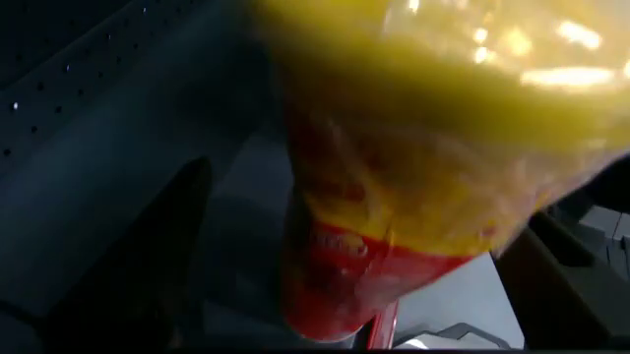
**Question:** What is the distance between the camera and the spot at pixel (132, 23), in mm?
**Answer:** about 323 mm

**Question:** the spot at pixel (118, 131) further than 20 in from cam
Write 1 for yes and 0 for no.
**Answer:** 0

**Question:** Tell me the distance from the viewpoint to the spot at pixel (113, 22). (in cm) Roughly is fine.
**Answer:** about 30 cm

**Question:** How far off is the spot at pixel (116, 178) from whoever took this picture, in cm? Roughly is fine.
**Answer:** about 25 cm

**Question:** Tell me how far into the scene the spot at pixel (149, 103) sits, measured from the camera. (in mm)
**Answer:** about 302 mm

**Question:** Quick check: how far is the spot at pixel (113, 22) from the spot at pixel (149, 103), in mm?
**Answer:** about 83 mm

